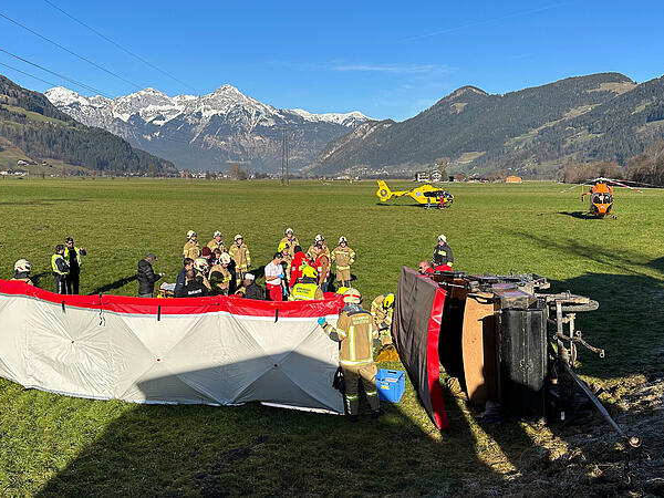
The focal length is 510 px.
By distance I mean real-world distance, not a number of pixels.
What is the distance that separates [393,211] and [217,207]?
753 inches

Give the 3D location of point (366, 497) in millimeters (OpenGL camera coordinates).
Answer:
(420, -3069, -6294)

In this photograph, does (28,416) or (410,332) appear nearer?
(28,416)

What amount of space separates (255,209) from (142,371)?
145 ft

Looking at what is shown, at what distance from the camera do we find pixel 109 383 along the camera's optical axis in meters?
8.68

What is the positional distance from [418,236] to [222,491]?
26782mm

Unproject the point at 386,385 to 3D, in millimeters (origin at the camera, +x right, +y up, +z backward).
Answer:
(950, -2411, -9015)

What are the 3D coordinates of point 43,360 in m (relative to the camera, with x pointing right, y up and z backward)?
(-5.35, -2.07, -8.97)

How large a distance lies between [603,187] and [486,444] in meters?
39.7

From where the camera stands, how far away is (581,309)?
8221 millimetres

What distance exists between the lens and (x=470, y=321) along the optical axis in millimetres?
8704

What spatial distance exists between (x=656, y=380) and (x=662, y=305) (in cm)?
749

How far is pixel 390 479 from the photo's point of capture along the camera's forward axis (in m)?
6.70

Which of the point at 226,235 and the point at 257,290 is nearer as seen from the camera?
the point at 257,290

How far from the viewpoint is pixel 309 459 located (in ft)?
23.4

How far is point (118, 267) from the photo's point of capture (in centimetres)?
2108

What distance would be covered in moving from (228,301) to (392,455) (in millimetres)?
3531

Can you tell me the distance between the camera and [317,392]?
8468 millimetres

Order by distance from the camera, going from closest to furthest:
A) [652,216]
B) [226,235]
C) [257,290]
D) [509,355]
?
[509,355] → [257,290] → [226,235] → [652,216]

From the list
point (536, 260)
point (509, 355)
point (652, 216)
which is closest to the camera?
point (509, 355)

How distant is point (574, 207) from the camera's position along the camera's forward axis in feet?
182

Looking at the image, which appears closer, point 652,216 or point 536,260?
point 536,260

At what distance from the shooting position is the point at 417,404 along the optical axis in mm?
8988
